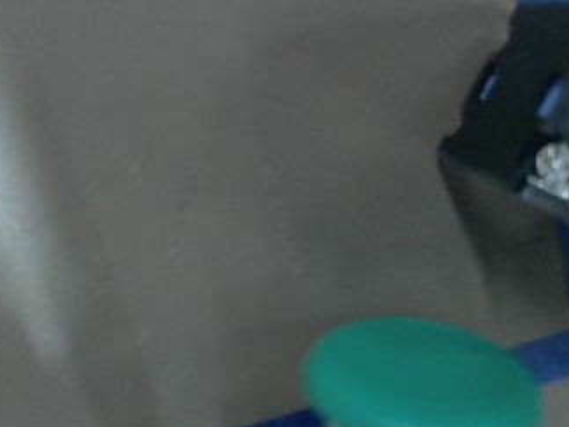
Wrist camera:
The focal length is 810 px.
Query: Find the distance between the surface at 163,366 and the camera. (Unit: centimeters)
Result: Estimated at 14.8cm.
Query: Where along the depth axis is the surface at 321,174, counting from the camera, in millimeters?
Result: About 144mm from the camera.
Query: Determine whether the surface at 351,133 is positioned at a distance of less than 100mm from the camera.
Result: no
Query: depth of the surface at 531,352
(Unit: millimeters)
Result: I'd say 161mm.
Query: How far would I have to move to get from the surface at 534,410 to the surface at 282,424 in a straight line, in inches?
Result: About 1.9in, straight-line.
